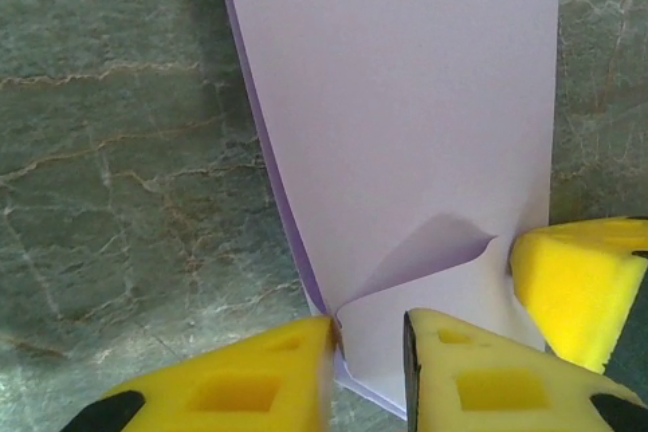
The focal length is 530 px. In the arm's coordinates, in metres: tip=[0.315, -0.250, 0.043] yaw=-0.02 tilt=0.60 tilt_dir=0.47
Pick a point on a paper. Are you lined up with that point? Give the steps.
Paper: pixel (396, 48)
Going straight down, the gripper lands at: (300, 276)
Gap right in the image ≈ 0.025 m
Gap up in the image ≈ 0.050 m
Image right, in the arm's axes = (cos(yaw), sin(yaw)) = (cos(-0.02), sin(-0.02)) = (1.000, -0.020)
Image up, in the arm's axes = (-sin(yaw), cos(yaw)) = (0.020, 1.000)
Move = gap right × image right + gap up × image up = 0.025 × (1.000, -0.020) + 0.050 × (0.020, 1.000) = (0.026, 0.050) m
Goal = tip + move = (0.315, -0.250) + (0.026, 0.050) = (0.341, -0.200) m
Length of the move = √(0.026² + 0.050²) = 0.056 m
Lined up (within 0.02 m)? 0.056 ≥ 0.02, so no
